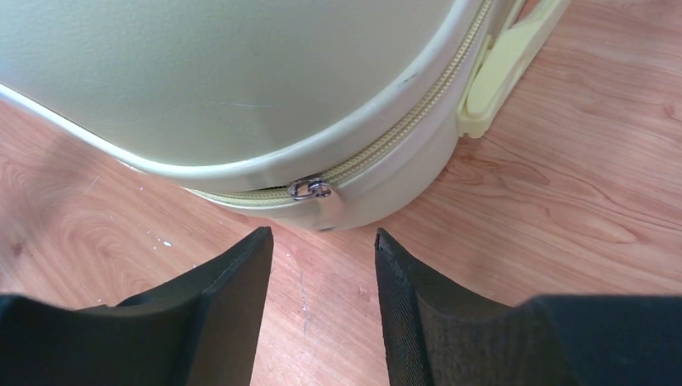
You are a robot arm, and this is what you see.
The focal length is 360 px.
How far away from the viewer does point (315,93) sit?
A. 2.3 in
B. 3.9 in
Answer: B
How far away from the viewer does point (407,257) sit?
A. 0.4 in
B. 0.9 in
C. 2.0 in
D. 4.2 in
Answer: D
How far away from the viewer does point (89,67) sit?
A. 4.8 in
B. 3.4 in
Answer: B
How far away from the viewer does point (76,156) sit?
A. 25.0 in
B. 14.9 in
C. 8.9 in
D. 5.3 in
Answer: B
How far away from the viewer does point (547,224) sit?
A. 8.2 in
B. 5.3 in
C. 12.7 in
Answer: A
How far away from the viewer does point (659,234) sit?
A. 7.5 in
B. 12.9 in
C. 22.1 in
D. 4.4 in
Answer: A
